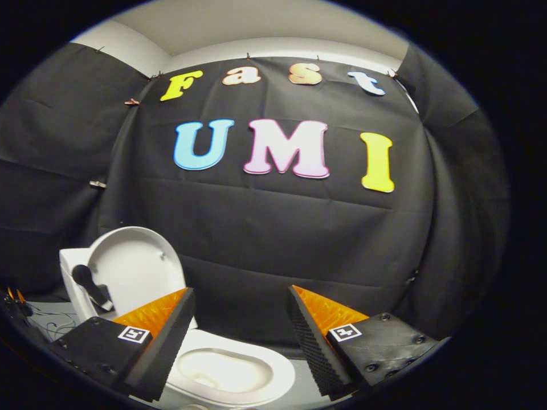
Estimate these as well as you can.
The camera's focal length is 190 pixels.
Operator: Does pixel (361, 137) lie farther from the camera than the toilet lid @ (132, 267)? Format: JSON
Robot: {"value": true}
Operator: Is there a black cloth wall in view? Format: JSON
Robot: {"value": true}
